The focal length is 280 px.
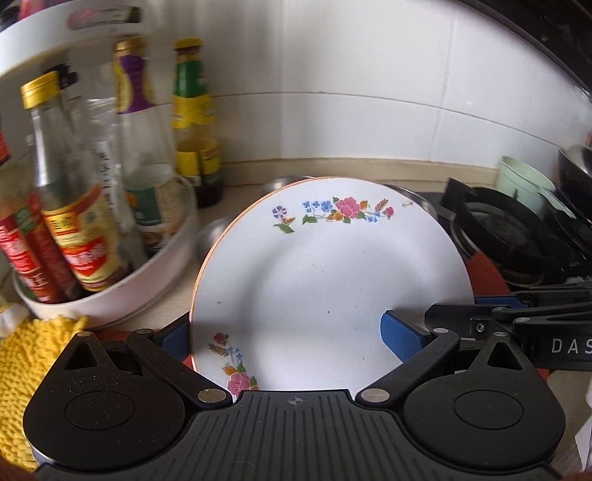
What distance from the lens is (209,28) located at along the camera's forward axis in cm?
31.3

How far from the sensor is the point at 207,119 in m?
0.353

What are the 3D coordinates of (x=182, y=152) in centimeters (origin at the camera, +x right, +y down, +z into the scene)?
(-16.8, -14.2, 37.0)

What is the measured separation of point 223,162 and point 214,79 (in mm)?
157

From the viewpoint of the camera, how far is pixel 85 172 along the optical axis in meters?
0.174

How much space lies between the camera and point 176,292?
0.984 ft

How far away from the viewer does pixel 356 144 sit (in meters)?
0.498

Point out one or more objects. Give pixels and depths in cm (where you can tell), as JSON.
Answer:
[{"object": "yellow mop-like cloth", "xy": [22, 370]}, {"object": "pale green cup", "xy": [518, 181], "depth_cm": 45.2}]

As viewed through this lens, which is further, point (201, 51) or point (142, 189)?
point (201, 51)

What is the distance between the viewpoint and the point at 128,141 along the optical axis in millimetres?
217

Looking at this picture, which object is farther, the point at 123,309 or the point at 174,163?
the point at 174,163

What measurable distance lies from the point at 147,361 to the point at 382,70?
0.522 meters

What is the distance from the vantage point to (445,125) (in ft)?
1.591

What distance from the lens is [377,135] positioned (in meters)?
0.490

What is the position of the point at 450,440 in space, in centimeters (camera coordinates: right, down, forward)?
(3.2, 4.0, 4.0)

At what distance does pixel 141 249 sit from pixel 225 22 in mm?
362

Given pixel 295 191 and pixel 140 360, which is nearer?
pixel 140 360

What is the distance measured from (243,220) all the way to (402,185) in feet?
1.543
